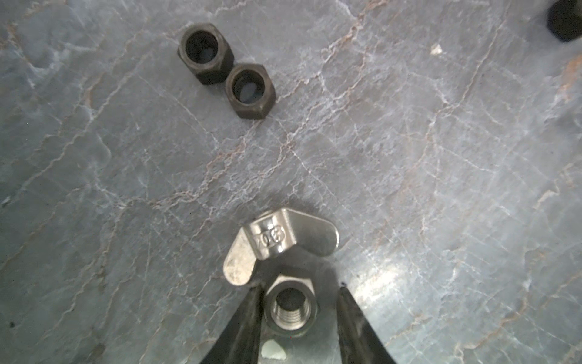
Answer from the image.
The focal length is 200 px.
**How far is the silver nut seen at x=289, y=305 from me, looking through this camera (cm)? Round it.**
I'd say 10 cm.

**Is the silver nut seen at x=289, y=305 small enough across to fit a 1 cm opening?**
No

